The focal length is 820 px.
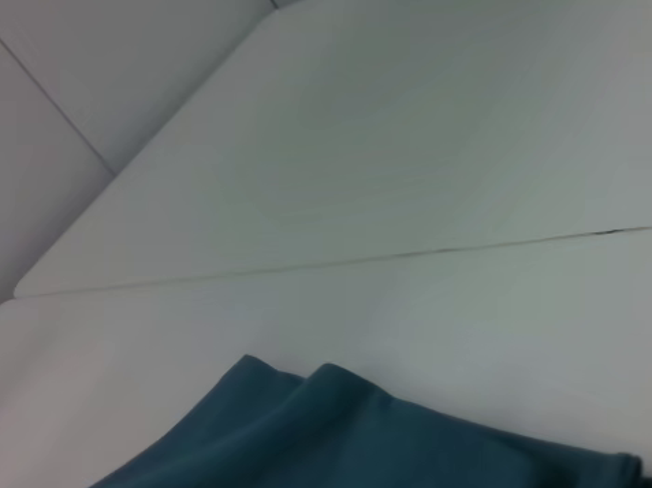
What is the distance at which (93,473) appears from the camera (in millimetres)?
566

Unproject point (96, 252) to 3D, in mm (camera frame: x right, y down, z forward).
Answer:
(-240, 8, 889)

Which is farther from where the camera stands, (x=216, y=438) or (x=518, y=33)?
(x=518, y=33)

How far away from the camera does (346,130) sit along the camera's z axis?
2.505 feet

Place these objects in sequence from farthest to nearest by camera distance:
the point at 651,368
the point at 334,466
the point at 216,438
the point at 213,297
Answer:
the point at 213,297
the point at 216,438
the point at 334,466
the point at 651,368

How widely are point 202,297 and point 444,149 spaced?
0.738 ft

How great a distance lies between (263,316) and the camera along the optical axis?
59.4 centimetres

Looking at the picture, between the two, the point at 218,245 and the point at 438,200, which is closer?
the point at 438,200

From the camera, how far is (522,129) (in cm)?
59.0

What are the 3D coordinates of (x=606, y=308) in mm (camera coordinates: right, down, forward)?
(141, 32, 413)

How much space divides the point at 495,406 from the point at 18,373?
0.50m

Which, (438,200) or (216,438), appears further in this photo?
(438,200)

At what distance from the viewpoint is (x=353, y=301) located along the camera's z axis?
545 millimetres

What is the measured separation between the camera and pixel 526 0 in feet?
2.50

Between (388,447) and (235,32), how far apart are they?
91.8cm

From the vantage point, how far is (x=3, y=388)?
754mm

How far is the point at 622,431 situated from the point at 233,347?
0.30 meters

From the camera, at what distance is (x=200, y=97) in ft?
3.69

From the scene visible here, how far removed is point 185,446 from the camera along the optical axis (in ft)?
1.67

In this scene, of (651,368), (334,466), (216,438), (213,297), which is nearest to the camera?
(651,368)

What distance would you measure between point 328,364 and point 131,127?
2.271ft

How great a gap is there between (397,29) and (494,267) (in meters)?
0.48

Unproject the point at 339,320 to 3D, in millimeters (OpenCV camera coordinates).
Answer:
(9, 50, 538)
